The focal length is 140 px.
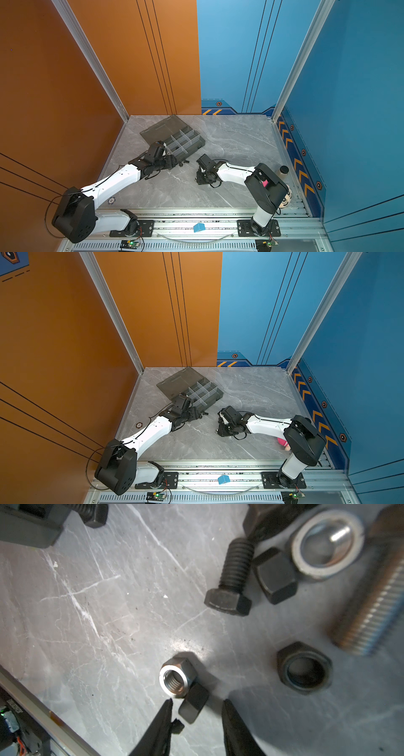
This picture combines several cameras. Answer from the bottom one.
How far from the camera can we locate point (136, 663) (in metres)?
0.125

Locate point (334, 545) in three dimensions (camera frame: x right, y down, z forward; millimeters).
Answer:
(61, -34, 63)

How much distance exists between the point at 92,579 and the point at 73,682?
12.5 cm

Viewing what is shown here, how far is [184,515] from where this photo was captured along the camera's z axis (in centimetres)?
8.8

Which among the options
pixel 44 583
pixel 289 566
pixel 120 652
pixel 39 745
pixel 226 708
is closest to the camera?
pixel 289 566

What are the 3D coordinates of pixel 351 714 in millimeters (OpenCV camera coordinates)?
(79, 42, 72)

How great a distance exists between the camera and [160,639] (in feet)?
0.363

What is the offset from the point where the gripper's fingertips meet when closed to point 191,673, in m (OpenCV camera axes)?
(-0.003, -0.020, 0.003)

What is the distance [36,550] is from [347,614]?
26.9 centimetres

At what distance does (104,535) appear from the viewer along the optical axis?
0.115 meters

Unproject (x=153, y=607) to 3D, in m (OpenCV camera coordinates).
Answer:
(-0.034, -0.013, 0.108)

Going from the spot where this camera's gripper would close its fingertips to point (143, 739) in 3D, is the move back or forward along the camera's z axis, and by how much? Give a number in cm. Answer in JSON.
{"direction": "back", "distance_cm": 3.1}

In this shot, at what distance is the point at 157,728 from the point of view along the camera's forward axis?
6.8cm

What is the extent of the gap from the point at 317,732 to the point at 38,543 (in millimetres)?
253

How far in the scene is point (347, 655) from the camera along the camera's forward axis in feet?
0.226

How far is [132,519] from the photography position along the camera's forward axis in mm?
103

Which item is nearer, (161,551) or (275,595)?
(275,595)

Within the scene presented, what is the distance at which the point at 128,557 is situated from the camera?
0.109 meters

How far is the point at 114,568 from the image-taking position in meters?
0.116

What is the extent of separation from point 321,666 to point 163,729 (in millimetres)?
80

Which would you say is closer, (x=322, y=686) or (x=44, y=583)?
(x=322, y=686)

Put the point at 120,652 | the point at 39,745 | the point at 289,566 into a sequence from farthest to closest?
the point at 39,745
the point at 120,652
the point at 289,566

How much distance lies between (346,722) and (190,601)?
0.106 metres

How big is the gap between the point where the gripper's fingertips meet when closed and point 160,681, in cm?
3.0

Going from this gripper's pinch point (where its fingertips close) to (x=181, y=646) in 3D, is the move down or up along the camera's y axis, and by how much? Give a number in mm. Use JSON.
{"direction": "up", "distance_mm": 36}

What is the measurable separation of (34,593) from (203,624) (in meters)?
0.219

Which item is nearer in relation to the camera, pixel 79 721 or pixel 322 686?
pixel 322 686
